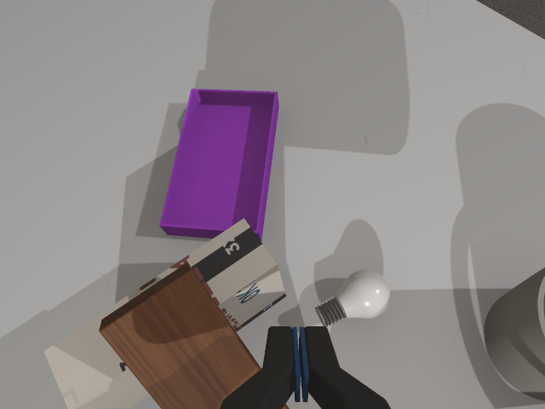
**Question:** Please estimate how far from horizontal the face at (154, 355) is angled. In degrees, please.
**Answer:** 38

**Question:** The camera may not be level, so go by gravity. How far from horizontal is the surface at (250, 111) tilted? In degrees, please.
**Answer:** 0

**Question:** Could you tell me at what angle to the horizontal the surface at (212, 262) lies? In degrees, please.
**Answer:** 0

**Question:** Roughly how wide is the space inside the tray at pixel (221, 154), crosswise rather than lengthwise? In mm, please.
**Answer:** 63

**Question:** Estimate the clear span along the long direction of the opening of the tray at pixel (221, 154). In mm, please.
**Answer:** 109

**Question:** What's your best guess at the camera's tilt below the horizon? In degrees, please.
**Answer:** 65

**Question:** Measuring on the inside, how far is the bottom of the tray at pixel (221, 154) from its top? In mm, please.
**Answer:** 16

